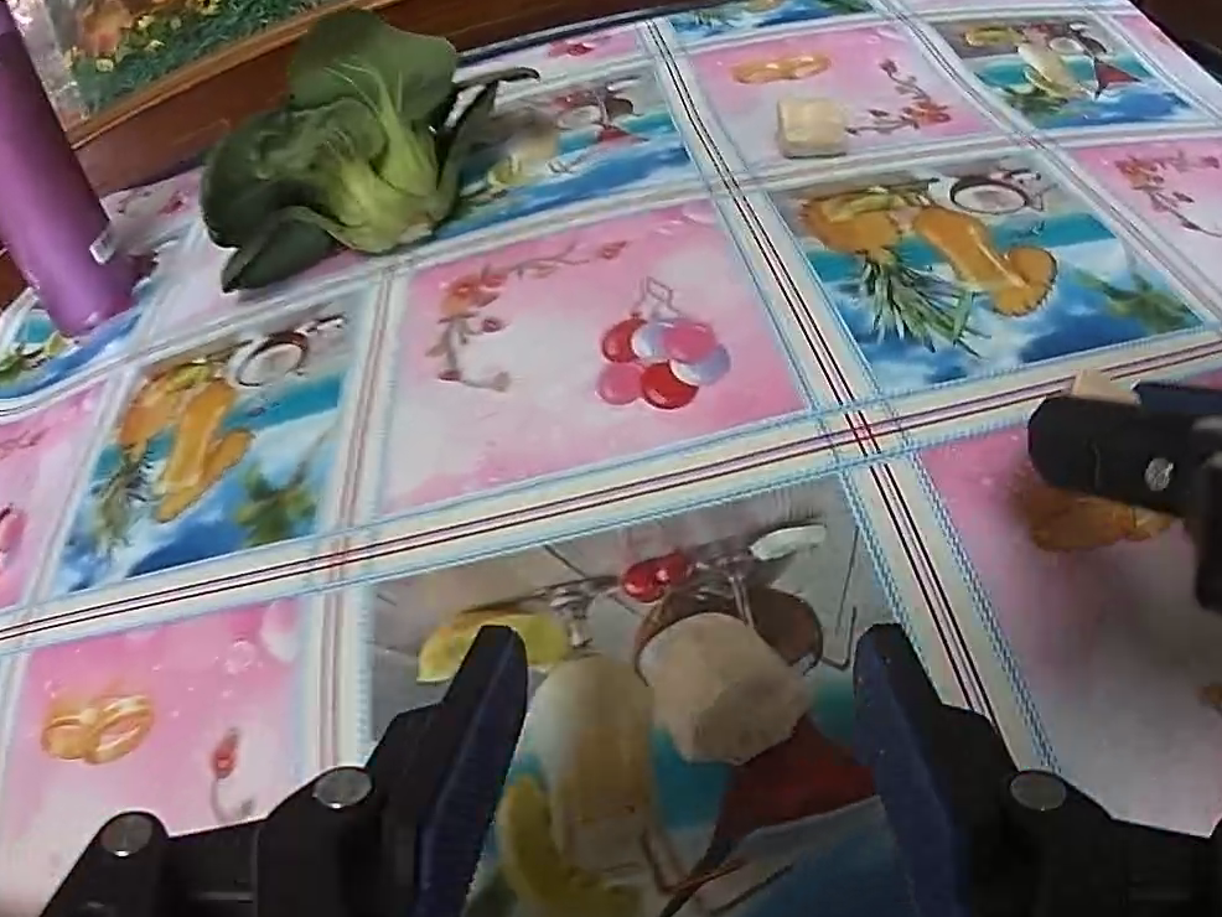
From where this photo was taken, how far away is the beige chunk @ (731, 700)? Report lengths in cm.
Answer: Around 15.4 centimetres.
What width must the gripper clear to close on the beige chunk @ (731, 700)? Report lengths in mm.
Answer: Around 29 millimetres.
